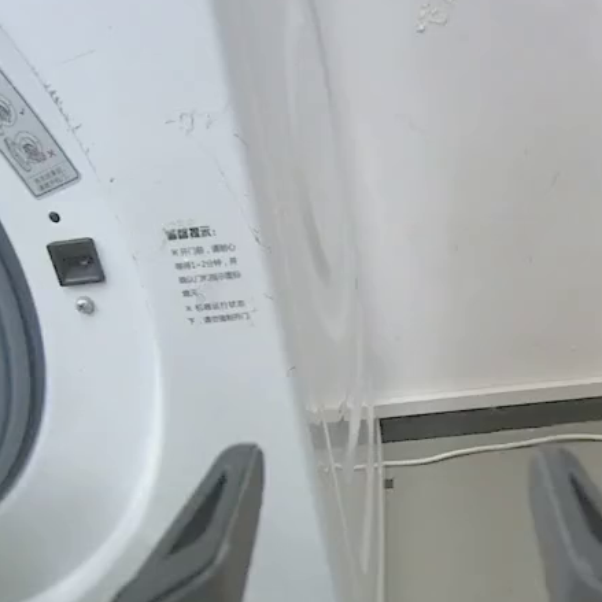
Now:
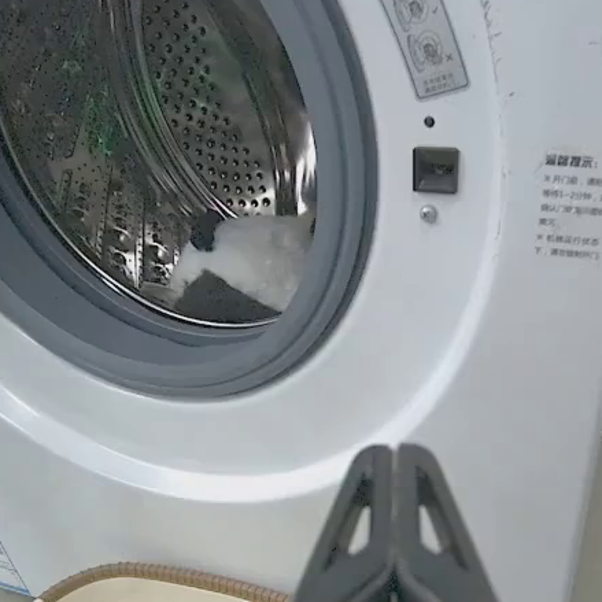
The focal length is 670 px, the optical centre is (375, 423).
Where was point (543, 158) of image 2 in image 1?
[164, 234]
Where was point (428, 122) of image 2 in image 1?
[53, 217]
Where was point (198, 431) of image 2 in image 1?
out of view
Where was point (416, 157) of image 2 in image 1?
[52, 253]
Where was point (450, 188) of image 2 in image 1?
[97, 277]
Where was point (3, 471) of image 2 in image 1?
out of view
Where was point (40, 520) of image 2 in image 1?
out of view
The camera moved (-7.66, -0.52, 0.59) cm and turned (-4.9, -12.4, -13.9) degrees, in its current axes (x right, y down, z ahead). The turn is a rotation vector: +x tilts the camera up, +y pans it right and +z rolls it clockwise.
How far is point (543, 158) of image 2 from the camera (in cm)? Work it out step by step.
Match in image 1: (164, 234)
Lens distortion: small
Without the rotation = (164, 234) rotated by (4.9, 12.4, 13.9) degrees = (368, 151)
Shift in x = 368 − 543 = -175 px
Pixels from centre = 368 − 375 = -7 px
Depth = (focal length × move right − pixels from centre × move ahead) ÷ shift = (670 × (-7.66) − (-7) × 0.59) ÷ (-175) = (-5132.2 − (-4.13)) ÷ (-175) = -5128.07 ÷ (-175) = 29.3 cm
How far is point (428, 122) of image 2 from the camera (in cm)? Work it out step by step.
Match in image 1: (53, 217)
Lens distortion: small
Without the rotation = (53, 217) rotated by (4.9, 12.4, 13.9) degrees = (270, 117)
Shift in x = 270 − 428 = -158 px
Pixels from centre = 270 − 375 = -105 px
Depth = (focal length × move right − pixels from centre × move ahead) ÷ shift = (670 × (-7.66) − (-105) × 0.59) ÷ (-158) = (-5132.2 − (-61.95)) ÷ (-158) = -5070.25 ÷ (-158) = 32.1 cm
